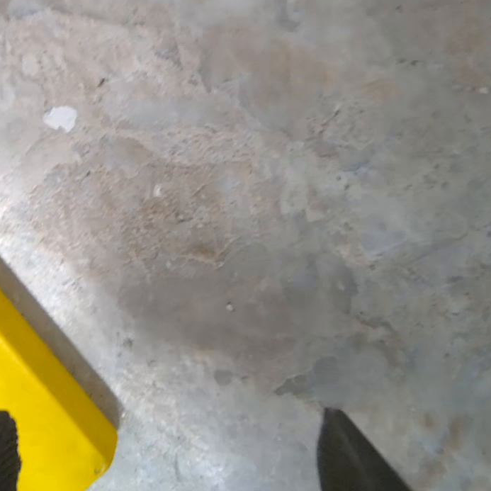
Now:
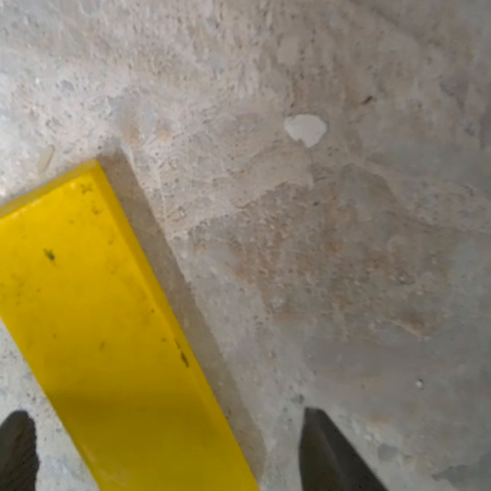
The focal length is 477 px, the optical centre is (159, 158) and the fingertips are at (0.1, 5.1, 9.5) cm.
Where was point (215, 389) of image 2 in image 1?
[53, 348]
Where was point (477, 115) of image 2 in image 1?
[195, 67]
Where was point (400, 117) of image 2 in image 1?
[132, 87]
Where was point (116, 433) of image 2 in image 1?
out of view
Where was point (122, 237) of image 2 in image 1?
out of view
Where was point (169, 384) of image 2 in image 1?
out of view
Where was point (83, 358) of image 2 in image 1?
out of view
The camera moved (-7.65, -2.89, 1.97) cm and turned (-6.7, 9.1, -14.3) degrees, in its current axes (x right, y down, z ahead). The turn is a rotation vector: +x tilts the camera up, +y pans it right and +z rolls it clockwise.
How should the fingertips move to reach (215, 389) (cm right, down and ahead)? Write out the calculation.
Same point in image 1: (53, 348)
Lens distortion: small
Without the rotation = (53, 348) rotated by (6.7, -9.1, 14.3) degrees = (-63, 253)
Shift in x = -63 - 215 = -278 px
Pixels from centre = -63 - 159 = -222 px
Depth = (focal length * move right - pixels from centre * move ahead) / shift = (477 * (-7.65) - (-222) * 1.97) / (-278) = (-3649.05 - (-437.34)) / (-278) = -3211.71 / (-278) = 11.6 cm
Right of the camera ≈ 1.4 cm
Down from the camera ≈ 5.2 cm
Offset = (right, down, depth) - fingertips = (1.4, 5.2, 11.6) - (0.1, 5.1, 9.5) = (1.3, 0.1, 2.1) cm
Between the fingers? no
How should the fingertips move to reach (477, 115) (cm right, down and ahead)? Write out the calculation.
Same point in image 1: (195, 67)
Lens distortion: small
Without the rotation = (195, 67) rotated by (6.7, -9.1, 14.3) degrees = (149, 11)
Shift in x = 149 - 477 = -328 px
Pixels from centre = 149 - 159 = -10 px
Depth = (focal length * move right - pixels from centre * move ahead) / shift = (477 * (-7.65) - (-10) * 1.97) / (-328) = (-3649.05 - (-19.7)) / (-328) = -3629.35 / (-328) = 11.1 cm
Right of the camera = (x - centre x) * depth / focal length = (477 - 159) * 11.1 / 477 = 7.4 cm
Down from the camera = (y - centre y) * depth / focal length = (115 - 158) * 11.1 / 477 = -1.0 cm
Offset = (right, down, depth) - fingertips = (7.4, -1.0, 11.1) - (0.1, 5.1, 9.5) = (7.3, -6.1, 1.6) cm
Between the fingers? no
